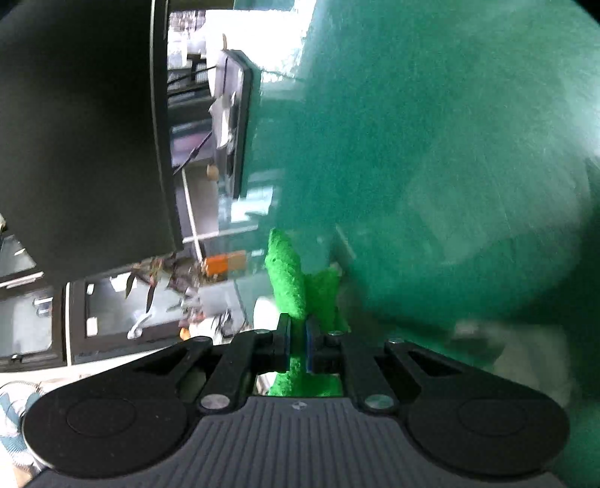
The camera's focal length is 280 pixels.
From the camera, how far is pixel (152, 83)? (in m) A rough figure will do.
About 0.27 metres

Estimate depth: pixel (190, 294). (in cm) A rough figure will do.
About 65 centimetres

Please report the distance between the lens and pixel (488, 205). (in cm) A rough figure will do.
About 9 centimetres

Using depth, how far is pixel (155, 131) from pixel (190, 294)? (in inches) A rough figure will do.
About 17 inches

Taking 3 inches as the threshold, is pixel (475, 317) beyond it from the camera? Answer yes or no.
Yes

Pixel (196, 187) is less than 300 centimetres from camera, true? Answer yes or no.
Yes

